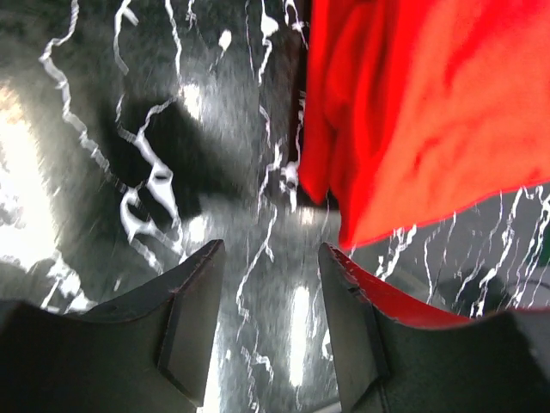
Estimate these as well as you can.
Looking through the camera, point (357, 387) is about 8 centimeters away.
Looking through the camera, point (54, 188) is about 13 centimeters away.
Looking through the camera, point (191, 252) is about 17 centimeters away.
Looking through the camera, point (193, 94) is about 14 centimeters away.
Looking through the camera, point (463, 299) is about 31 centimeters away.
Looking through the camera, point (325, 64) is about 15 centimeters away.
